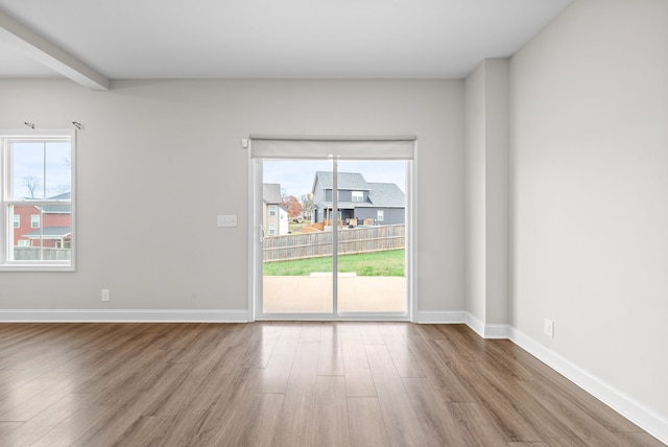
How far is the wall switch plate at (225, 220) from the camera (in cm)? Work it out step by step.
Endpoints: (216, 221), (237, 221)
True size ≈ 23.3 cm
Size in the image = 237 - 216 = 21 px
Focal length ≈ 410 px
Distance from the camera = focal length · true size / size in the image = 410 · 23.3 / 21 = 454.9 cm
